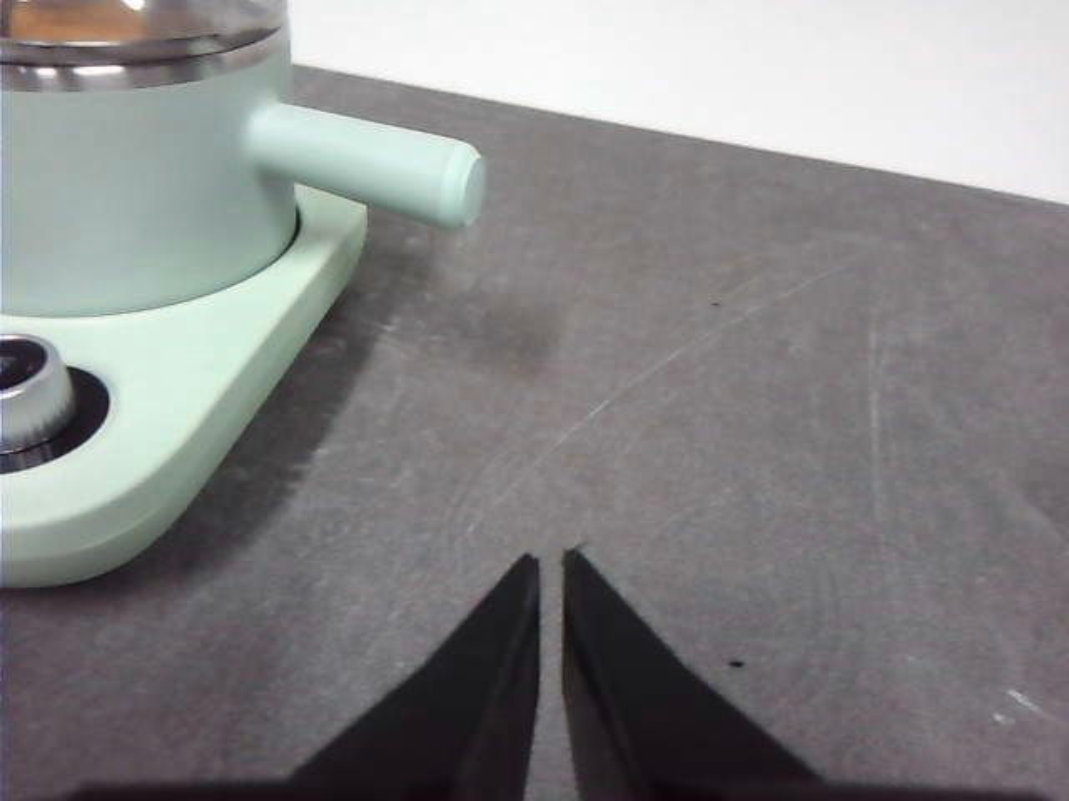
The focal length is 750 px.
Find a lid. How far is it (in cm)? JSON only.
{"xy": [69, 40], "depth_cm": 22.3}
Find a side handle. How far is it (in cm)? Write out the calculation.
Position in the image: (425, 176)
Endpoints: (249, 128), (483, 192)
Apparent span = sqrt((483 - 249)^2 + (192 - 128)^2) = 243 px
True span ≈ 8.6 cm
Distance = focal length * true span / apparent span = 750 * 8.6 / 243 = 26.5 cm
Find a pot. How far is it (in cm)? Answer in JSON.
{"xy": [157, 149], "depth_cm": 24.9}
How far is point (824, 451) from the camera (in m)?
0.359
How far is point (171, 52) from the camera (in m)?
0.238
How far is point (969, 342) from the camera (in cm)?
46.1
